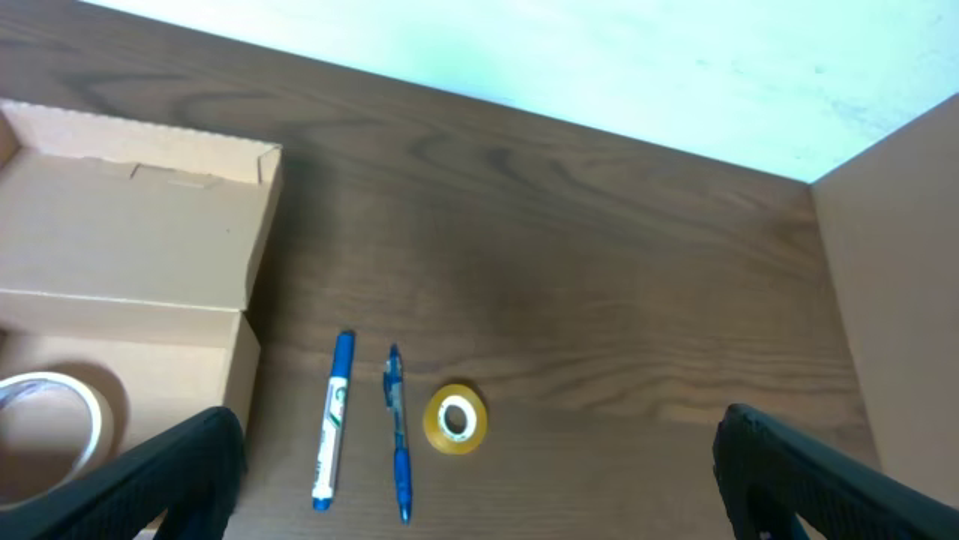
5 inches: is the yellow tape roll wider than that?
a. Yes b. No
b. No
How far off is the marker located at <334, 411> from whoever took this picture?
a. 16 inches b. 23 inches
a. 16 inches
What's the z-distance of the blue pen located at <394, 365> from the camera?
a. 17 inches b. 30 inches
a. 17 inches
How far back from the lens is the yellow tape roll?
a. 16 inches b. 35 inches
a. 16 inches
